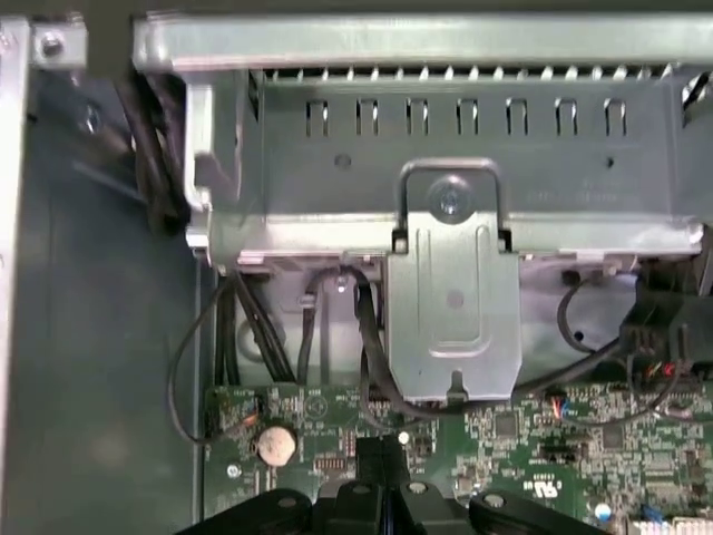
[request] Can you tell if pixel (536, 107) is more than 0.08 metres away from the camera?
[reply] yes
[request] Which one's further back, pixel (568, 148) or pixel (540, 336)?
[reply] pixel (540, 336)
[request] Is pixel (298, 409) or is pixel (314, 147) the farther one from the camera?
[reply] pixel (298, 409)
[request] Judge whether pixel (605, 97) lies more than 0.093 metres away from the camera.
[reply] yes
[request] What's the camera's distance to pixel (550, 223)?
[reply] ~0.165 metres
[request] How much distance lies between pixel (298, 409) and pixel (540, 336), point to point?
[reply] ~0.144 metres
